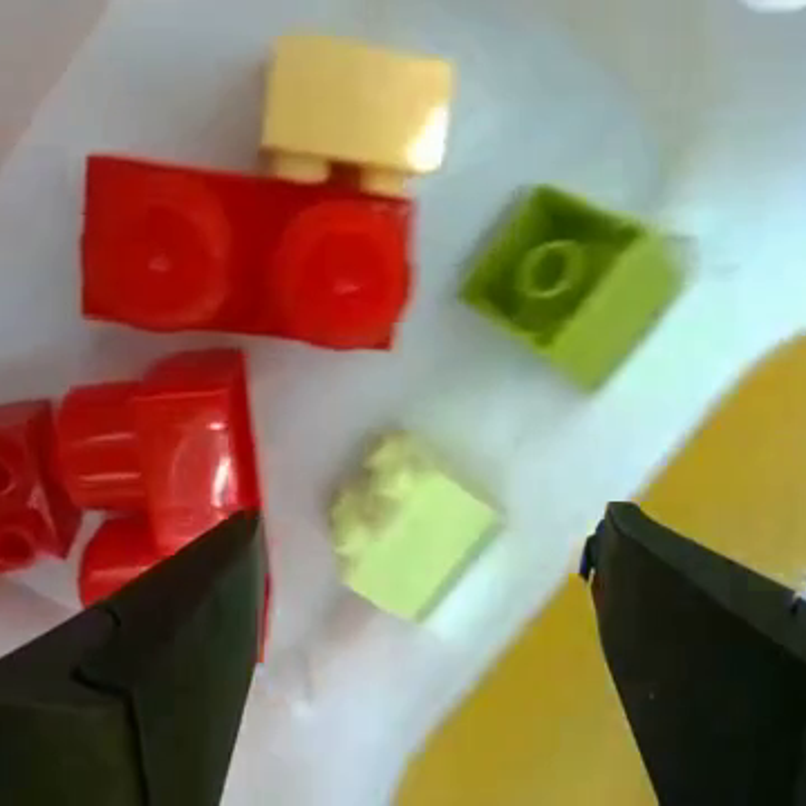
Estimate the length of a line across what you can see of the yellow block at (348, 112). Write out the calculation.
Actual size ≈ 3.3 cm
Opposite edges: (263, 98), (448, 129)
Apparent size = √((448 − 263)² + (129 − 98)²) = 188 px
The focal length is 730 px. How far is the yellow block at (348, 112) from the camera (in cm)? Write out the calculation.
Depth = focal length × actual size ÷ apparent size = 730 × 3.3 ÷ 188 = 12.8 cm
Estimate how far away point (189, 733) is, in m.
0.073
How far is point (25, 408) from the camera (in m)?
0.155
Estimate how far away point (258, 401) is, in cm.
16.9
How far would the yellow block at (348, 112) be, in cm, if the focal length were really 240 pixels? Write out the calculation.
Depth = focal length × actual size ÷ apparent size = 240 × 3.3 ÷ 188 = 4.2 cm
